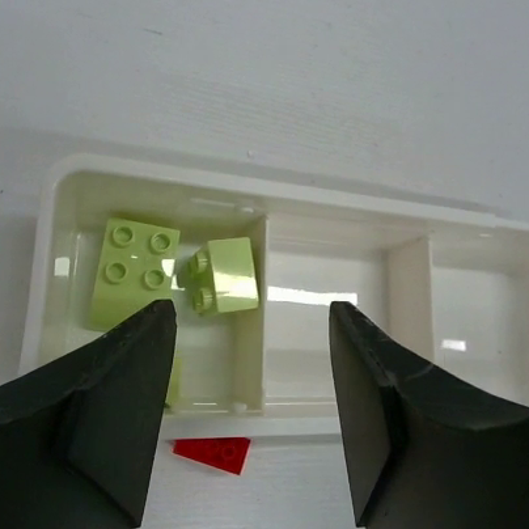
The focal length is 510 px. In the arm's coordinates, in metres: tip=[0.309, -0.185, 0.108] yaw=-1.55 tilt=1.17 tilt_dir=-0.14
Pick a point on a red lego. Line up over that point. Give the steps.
Red lego: pixel (211, 455)
Where the gripper would land: (192, 340)
Error right in the image ~ 0.009 m
Error up in the image ~ -0.050 m
Image right, in the arm's axes = (cos(yaw), sin(yaw)) = (cos(-1.55), sin(-1.55)) = (0.021, -1.000)
Image up, in the arm's axes = (-sin(yaw), cos(yaw)) = (1.000, 0.021)
Move = error right * image right + error up * image up = 0.009 * (0.021, -1.000) + (-0.050) * (1.000, 0.021) = (-0.050, -0.010) m
Goal = tip + move = (0.309, -0.185) + (-0.050, -0.010) = (0.259, -0.195) m
Length of the move = sqrt((-0.050)**2 + (-0.010)**2) = 0.051 m
Lined up before the move (within 0.02 m)? 0.051 >= 0.02, so no
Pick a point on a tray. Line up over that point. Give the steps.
Tray: pixel (329, 195)
Where the gripper would land: (192, 340)
Error right in the image ~ 0.044 m
Error up in the image ~ 0.057 m
Image right, in the arm's axes = (cos(yaw), sin(yaw)) = (cos(-1.55), sin(-1.55)) = (0.021, -1.000)
Image up, in the arm's axes = (-sin(yaw), cos(yaw)) = (1.000, 0.021)
Move = error right * image right + error up * image up = 0.044 * (0.021, -1.000) + 0.057 * (1.000, 0.021) = (0.058, -0.043) m
Goal = tip + move = (0.309, -0.185) + (0.058, -0.043) = (0.367, -0.228) m
Length of the move = sqrt(0.058**2 + (-0.043)**2) = 0.072 m
Lined up before the move (within 0.02 m)? 0.072 >= 0.02, so no
